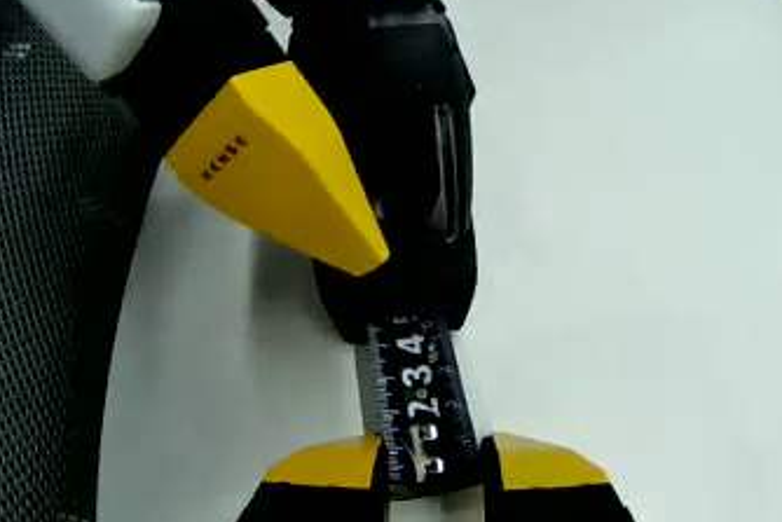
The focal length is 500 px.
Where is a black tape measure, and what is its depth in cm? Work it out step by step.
Location: (427, 427)
Endpoints: (376, 413), (464, 396)
Span in pixels = sqrt((464 - 376)^2 + (413 - 396)^2) = 90 px
True span ≈ 2.3 cm
Distance from the camera = focal length * true span / span in pixels = 500 * 2.3 / 90 = 12.8 cm
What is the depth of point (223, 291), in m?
0.160
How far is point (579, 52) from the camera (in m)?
0.259
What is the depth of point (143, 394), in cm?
13.3
